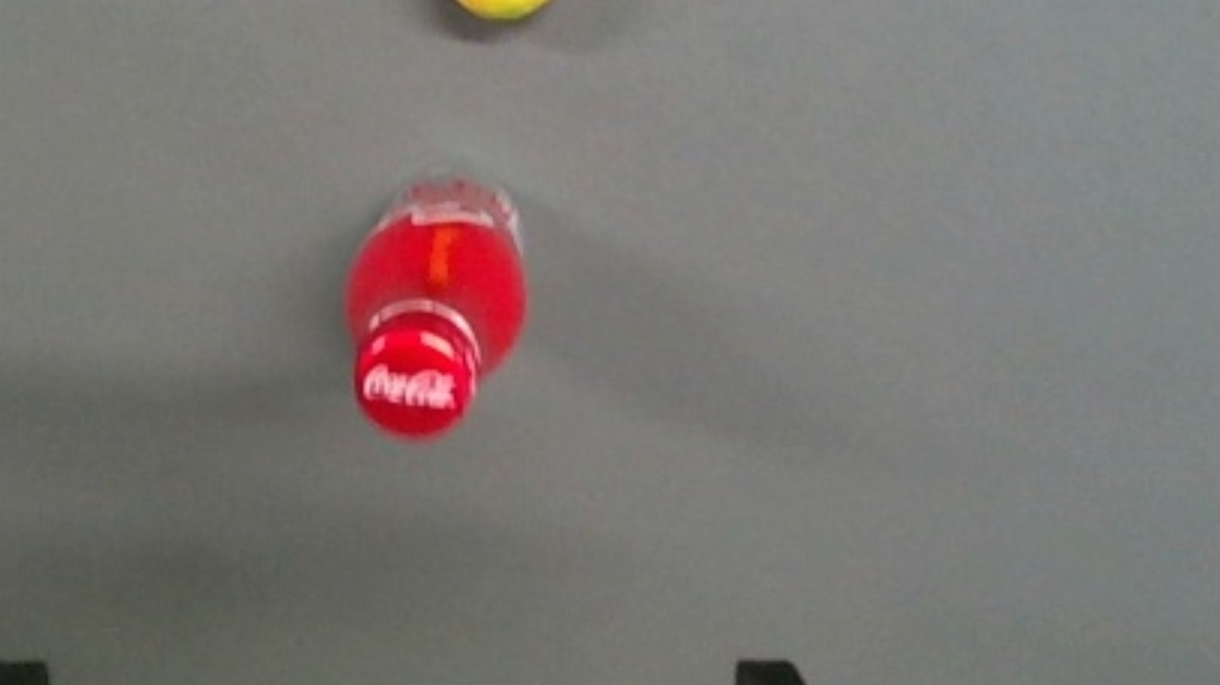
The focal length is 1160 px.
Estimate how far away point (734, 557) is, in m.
0.46
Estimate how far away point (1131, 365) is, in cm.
44.4
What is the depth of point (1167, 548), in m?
0.46
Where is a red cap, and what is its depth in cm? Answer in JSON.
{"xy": [416, 377], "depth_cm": 25.5}
